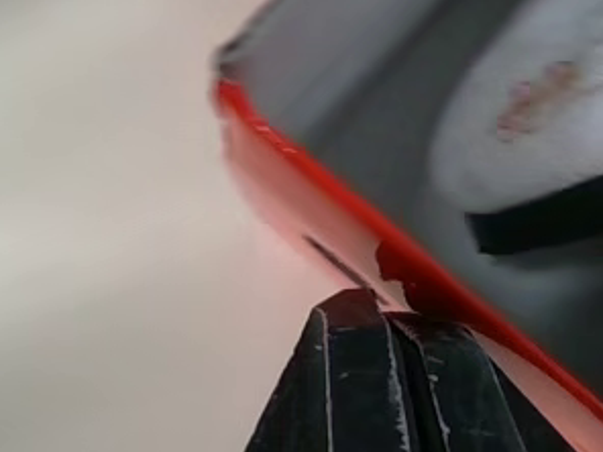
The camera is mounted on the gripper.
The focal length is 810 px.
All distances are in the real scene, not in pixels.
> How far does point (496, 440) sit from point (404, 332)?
18 millimetres
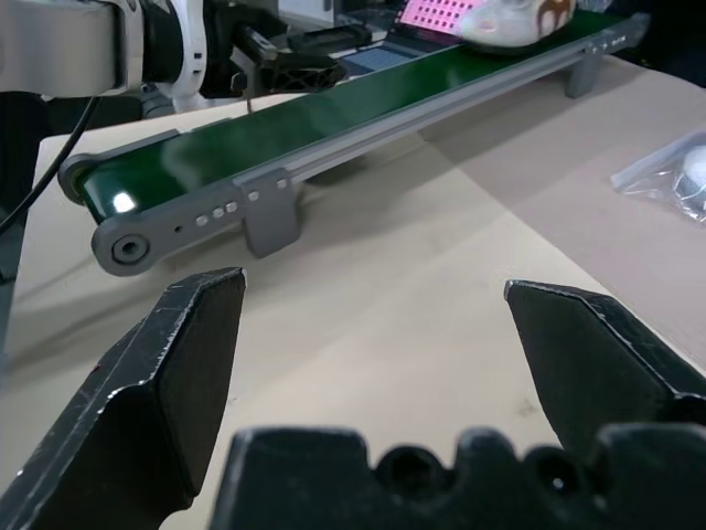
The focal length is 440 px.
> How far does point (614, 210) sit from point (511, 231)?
101 millimetres
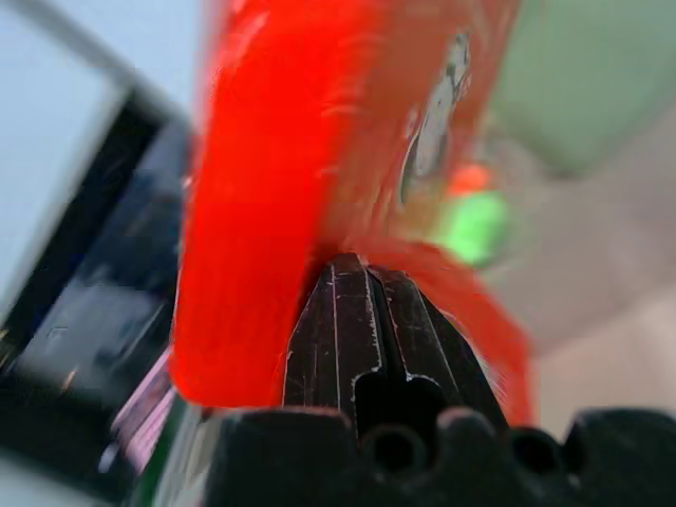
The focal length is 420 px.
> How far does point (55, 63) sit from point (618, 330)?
1139 millimetres
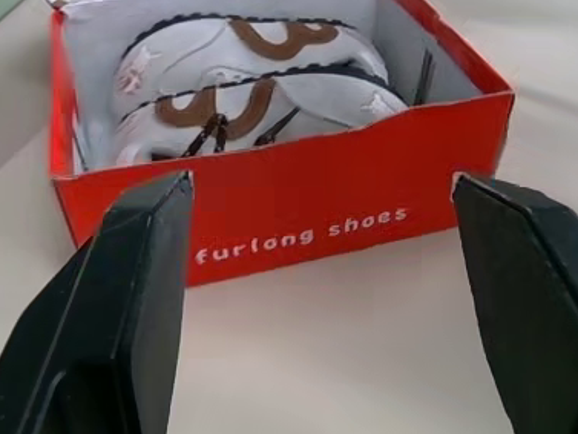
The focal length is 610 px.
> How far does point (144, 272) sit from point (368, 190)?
208 millimetres
